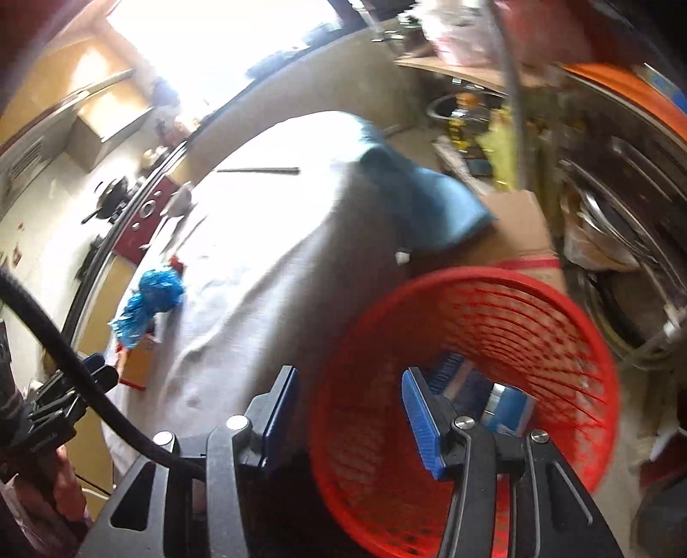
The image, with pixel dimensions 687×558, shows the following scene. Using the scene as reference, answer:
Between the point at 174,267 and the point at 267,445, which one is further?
the point at 174,267

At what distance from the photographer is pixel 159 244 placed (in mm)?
644

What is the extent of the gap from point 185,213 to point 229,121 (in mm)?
1052

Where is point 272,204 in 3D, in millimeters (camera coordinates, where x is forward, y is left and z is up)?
(318, 99, 128)

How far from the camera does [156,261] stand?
561 millimetres

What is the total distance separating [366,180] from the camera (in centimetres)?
23.0

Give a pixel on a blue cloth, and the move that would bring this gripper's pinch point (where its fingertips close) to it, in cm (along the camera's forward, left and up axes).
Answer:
(430, 206), offset (23.2, -12.1, 17.9)

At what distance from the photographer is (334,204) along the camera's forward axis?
220 millimetres

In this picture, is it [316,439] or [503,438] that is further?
[316,439]

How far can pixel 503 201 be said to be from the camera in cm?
34.7

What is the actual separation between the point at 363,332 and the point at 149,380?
1.064 feet

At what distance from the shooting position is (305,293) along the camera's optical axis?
0.663ft

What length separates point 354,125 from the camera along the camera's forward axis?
1.089 ft

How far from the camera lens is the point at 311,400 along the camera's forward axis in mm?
211

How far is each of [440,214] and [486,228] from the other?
0.243 ft

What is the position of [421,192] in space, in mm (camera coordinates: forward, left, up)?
(347, -105, 158)

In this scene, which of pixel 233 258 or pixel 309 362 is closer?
pixel 309 362

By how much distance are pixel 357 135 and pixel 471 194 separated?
201 mm

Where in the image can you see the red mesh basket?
(537, 309)
